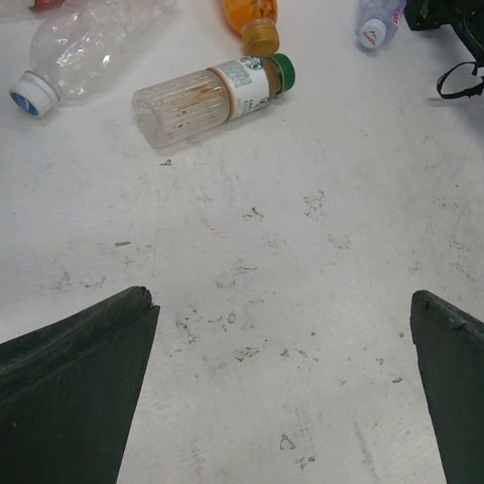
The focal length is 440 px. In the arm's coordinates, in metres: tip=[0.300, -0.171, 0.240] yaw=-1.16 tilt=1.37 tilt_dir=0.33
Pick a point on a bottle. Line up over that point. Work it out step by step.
Bottle: pixel (192, 103)
Where the gripper would land: (185, 390)
Error right in the picture: about -0.030 m
Error up in the picture: about 0.241 m
Picture right, in the arm's axes = (cos(yaw), sin(yaw)) = (cos(-1.16), sin(-1.16)) = (0.399, -0.917)
Picture up, in the arm's axes = (-sin(yaw), cos(yaw)) = (0.917, 0.399)
Move = error right * picture right + error up * picture up = -0.030 * (0.399, -0.917) + 0.241 * (0.917, 0.399) = (0.209, 0.124) m
New position = tip + move = (0.300, -0.171) + (0.209, 0.124) = (0.509, -0.047) m
Length of the move = sqrt(0.209^2 + 0.124^2) = 0.243 m
Lined up already (within 0.02 m)? 0.243 >= 0.02, so no
